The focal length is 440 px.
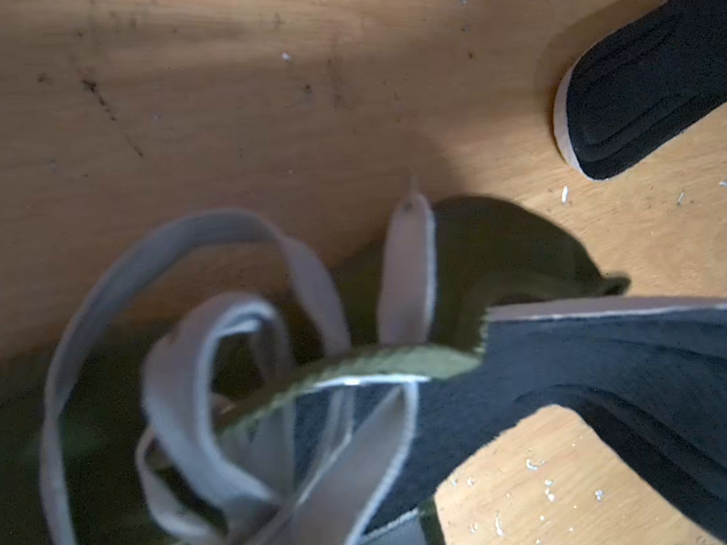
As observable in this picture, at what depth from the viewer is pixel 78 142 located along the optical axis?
140 millimetres

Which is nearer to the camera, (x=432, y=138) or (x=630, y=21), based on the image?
(x=432, y=138)

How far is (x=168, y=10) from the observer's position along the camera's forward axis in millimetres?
154

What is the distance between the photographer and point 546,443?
0.892 feet

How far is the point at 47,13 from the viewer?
0.135m

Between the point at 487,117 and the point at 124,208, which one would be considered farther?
the point at 487,117

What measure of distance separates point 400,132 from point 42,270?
0.493 ft

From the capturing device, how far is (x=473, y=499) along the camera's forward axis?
0.243 metres

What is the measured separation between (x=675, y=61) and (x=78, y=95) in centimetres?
31.1

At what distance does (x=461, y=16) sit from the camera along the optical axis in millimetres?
220

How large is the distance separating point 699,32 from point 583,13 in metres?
0.088

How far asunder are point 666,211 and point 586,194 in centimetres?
7.8

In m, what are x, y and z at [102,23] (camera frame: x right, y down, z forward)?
(-0.085, -0.075, 0.143)

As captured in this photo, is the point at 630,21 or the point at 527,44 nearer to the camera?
the point at 527,44

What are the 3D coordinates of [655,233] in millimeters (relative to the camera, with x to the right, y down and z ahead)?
(183, -21, 311)

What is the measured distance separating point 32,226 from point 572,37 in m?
0.266

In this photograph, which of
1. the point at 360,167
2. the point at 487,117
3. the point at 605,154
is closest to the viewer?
the point at 360,167

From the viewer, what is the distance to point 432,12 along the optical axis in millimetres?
212

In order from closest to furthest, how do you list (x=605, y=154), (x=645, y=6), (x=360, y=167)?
(x=360, y=167) < (x=605, y=154) < (x=645, y=6)

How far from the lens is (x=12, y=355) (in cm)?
13.0

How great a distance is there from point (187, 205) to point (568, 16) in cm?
21.8

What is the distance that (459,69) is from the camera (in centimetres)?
22.1

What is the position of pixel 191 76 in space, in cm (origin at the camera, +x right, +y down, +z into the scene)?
(-6.2, -6.4, 15.8)
